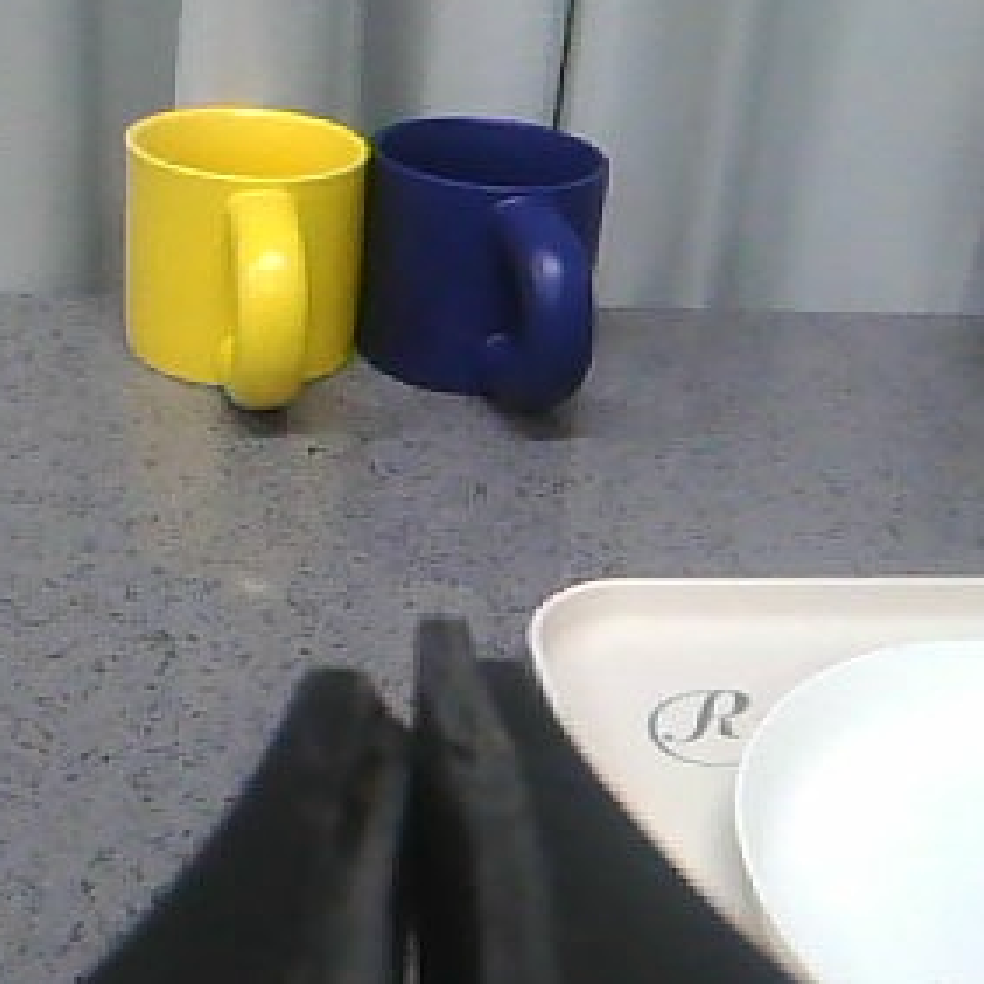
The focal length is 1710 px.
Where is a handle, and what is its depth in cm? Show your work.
Pixel: (537, 362)
Endpoints: (533, 412), (548, 206)
Size in the image = sqrt((548 - 533)^2 + (412 - 206)^2) = 207 px
Physical size: about 7.2 cm
Depth = focal length * physical size / size in the image = 1710 * 7.2 / 207 = 59.5 cm
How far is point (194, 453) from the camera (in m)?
0.57
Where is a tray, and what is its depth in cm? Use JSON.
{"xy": [663, 674], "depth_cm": 46.8}
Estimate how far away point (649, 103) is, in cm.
68.3
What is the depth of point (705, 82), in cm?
68.8
